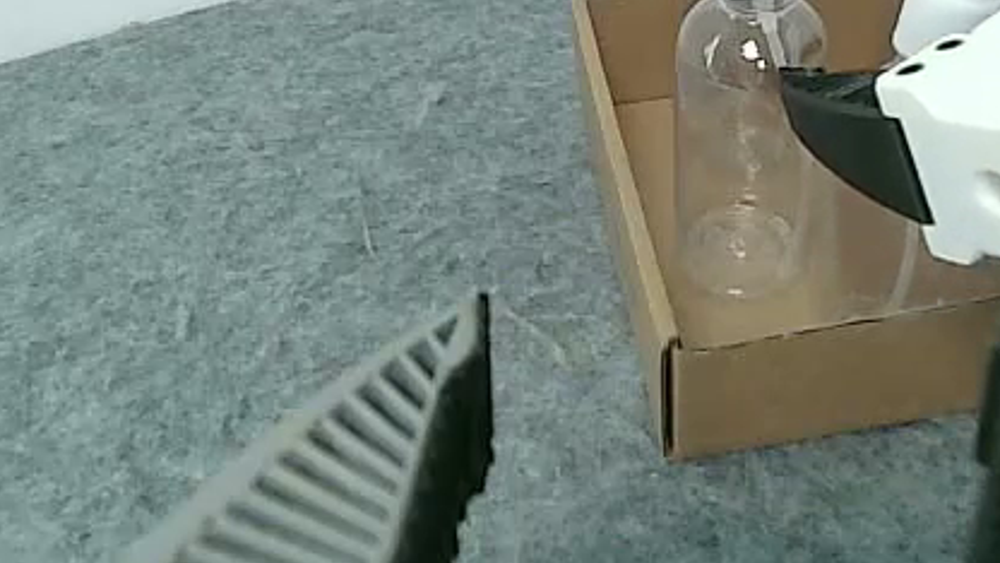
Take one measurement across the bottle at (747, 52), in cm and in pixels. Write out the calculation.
True span ≈ 3.9 cm
Endpoints: (677, 55), (824, 49)
Span in pixels = √((824 − 677)² + (55 − 49)²) = 147 px
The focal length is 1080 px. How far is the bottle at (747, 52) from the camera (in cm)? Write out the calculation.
Depth = focal length × true span ÷ span in pixels = 1080 × 3.9 ÷ 147 = 28.7 cm
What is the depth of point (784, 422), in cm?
28.8
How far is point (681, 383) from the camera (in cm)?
26.8
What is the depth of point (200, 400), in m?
0.319
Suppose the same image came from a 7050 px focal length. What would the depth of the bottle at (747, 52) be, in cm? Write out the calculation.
Depth = focal length × true span ÷ span in pixels = 7050 × 3.9 ÷ 147 = 187.0 cm
